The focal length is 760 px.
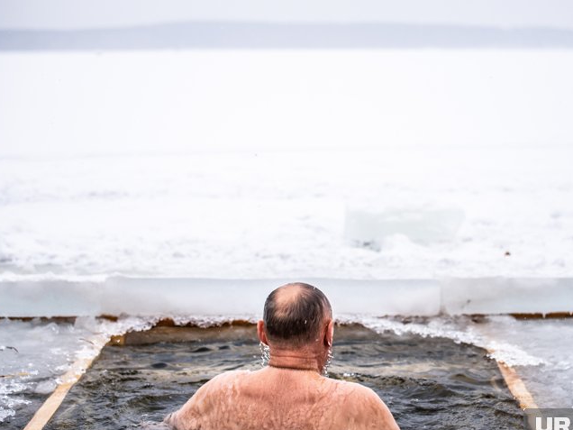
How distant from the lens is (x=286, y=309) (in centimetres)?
225

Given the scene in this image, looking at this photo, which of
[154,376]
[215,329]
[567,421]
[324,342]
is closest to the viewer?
[324,342]

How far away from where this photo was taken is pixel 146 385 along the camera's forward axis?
364 centimetres

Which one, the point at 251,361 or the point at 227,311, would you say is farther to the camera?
the point at 227,311

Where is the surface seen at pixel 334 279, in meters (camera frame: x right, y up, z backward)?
(0.32, -0.43, -4.99)

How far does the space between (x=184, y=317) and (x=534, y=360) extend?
211 cm

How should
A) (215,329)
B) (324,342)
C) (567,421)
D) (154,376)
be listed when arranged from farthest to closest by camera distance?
(215,329), (154,376), (567,421), (324,342)

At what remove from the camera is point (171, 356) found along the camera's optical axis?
4.14 metres

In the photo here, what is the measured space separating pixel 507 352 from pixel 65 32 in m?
12.8

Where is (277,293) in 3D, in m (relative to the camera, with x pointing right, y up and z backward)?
(-0.03, -0.24, -2.30)

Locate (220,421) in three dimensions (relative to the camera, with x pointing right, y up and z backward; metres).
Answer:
(-0.20, -0.64, -2.36)

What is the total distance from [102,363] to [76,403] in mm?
608

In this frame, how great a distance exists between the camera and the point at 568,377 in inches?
149

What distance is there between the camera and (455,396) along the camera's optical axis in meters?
3.52

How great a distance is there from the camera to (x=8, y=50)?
592 inches

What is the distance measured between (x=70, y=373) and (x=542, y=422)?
7.35ft

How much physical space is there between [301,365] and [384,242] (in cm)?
597

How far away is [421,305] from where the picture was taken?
487 centimetres

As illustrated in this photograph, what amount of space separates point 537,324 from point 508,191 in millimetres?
11628

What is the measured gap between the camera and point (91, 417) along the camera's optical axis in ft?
10.6

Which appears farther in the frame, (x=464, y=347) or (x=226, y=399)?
(x=464, y=347)

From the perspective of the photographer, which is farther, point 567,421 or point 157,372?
point 157,372

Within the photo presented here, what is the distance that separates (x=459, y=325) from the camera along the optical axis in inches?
184
